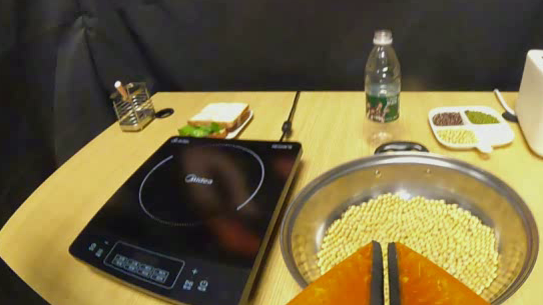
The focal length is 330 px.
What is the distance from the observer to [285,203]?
46.0cm

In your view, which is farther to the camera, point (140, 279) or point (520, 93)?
point (520, 93)

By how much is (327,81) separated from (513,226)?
2.171ft

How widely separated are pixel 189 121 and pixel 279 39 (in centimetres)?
35.5

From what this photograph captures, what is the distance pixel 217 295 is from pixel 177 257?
0.07 metres

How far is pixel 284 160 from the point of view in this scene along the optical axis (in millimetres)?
473

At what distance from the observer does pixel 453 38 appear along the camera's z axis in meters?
0.67

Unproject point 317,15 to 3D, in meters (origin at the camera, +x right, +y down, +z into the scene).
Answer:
(0.098, -0.387, 0.733)

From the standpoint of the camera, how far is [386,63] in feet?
1.51

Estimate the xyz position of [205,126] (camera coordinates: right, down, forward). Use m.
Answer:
(-0.130, -0.053, 0.621)

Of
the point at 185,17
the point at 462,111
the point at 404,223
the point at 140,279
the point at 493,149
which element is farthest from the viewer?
the point at 185,17

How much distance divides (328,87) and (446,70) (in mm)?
330

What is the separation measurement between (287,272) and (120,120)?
23.57 inches

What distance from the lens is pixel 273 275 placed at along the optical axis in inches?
13.78

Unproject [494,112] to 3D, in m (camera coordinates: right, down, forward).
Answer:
(0.458, -0.085, 0.544)

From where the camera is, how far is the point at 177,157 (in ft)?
1.70

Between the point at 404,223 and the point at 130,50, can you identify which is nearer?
the point at 404,223

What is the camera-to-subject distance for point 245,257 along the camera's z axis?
0.32m

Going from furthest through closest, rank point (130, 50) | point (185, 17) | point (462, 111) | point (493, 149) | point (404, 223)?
point (130, 50), point (185, 17), point (462, 111), point (493, 149), point (404, 223)

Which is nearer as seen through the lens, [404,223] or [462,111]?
[404,223]

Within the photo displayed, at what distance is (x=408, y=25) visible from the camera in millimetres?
687

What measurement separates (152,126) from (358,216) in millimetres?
572

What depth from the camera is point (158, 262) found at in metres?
0.33
